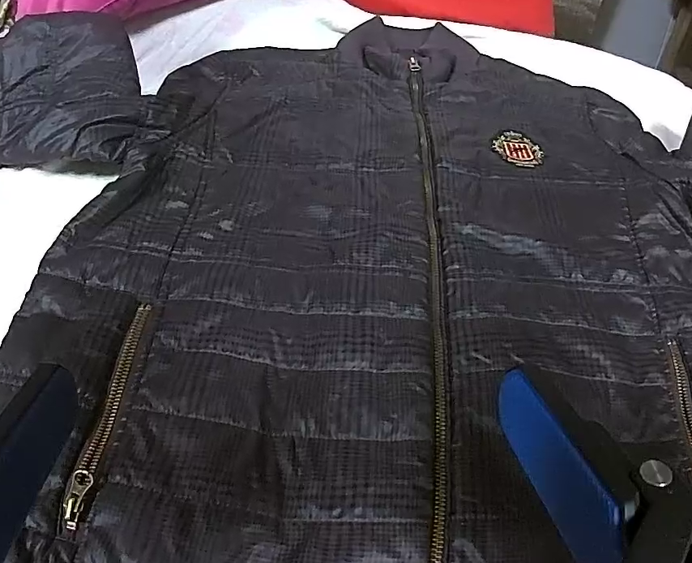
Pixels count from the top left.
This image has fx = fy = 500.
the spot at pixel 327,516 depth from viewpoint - 0.198 m
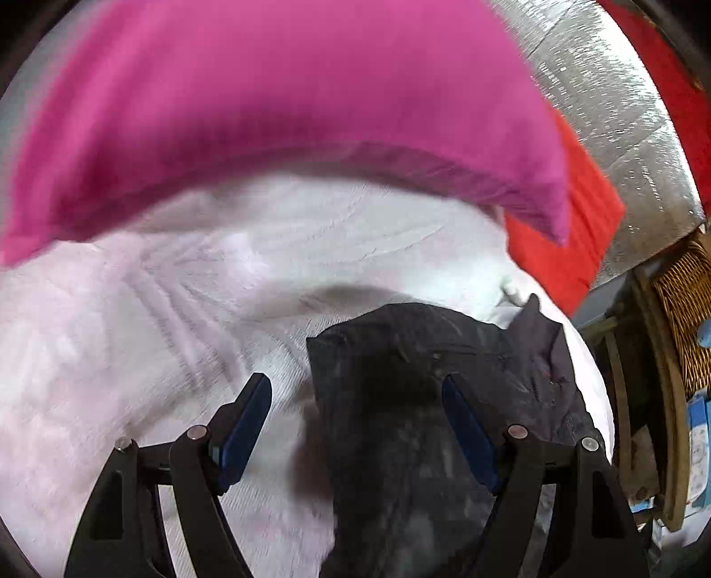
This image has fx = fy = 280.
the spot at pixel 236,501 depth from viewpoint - 0.100 m
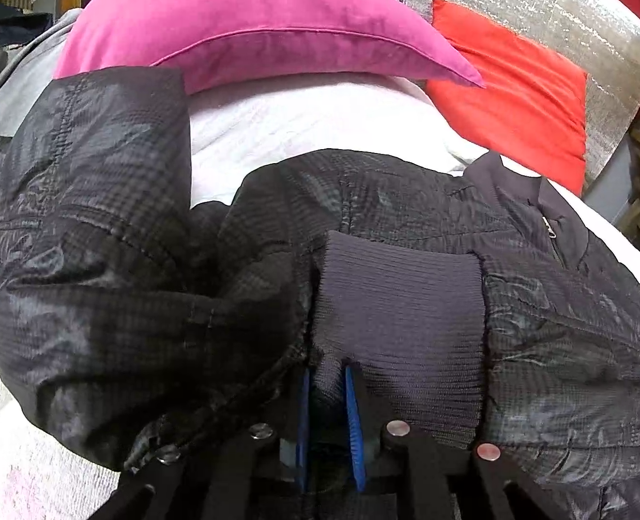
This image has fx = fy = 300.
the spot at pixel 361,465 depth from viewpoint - 0.062 m
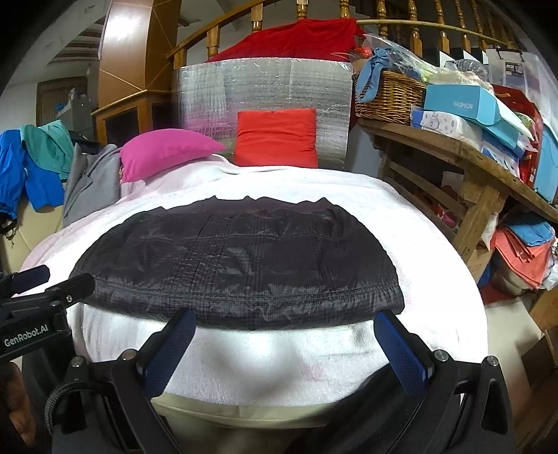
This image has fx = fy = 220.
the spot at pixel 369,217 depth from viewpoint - 0.502 m
